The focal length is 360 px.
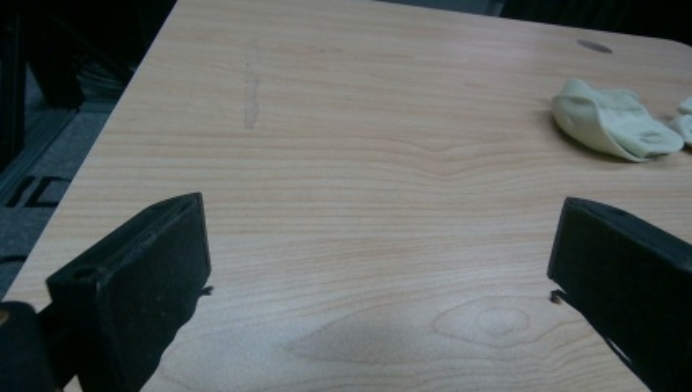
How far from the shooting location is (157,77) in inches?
9.87

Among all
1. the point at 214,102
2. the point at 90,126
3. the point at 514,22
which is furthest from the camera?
the point at 90,126

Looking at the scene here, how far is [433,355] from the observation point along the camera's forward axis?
0.433 ft

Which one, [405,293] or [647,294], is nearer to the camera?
[647,294]

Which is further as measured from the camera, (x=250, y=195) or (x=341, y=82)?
(x=341, y=82)

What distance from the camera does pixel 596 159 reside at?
0.863 feet

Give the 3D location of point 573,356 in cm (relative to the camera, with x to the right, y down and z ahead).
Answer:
(9.1, 6.4, 14.0)

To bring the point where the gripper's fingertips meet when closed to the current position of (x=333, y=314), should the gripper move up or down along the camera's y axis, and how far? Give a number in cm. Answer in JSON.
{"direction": "down", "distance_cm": 3.8}

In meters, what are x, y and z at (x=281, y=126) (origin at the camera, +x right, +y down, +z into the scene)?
(-0.042, -0.045, 0.229)

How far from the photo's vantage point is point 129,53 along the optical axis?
123.3 centimetres

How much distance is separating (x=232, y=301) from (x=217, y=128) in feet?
0.396

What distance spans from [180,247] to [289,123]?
16.9 cm

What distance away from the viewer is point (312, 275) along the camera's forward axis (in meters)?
0.150

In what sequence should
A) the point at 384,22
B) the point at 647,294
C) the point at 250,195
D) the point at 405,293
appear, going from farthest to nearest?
the point at 384,22, the point at 250,195, the point at 405,293, the point at 647,294

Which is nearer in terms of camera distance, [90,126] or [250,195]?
[250,195]

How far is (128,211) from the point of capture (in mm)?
158

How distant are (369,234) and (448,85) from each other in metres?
0.207

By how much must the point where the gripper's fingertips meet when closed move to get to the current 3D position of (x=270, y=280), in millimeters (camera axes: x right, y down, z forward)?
(-41, 27, 31)

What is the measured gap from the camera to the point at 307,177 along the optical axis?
196mm

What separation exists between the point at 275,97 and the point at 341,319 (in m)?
0.175

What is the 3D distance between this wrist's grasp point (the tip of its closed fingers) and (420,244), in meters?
0.066

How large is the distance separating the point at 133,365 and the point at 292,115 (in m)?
0.200

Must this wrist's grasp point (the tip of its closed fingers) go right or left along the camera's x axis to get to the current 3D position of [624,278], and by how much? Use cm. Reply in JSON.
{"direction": "right", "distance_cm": 4.6}

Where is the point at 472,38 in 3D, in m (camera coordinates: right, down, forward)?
(0.159, -0.199, 0.444)

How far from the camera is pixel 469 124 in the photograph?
0.271m

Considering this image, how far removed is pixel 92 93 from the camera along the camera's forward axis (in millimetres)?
1241

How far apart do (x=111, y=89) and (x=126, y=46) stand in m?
0.162
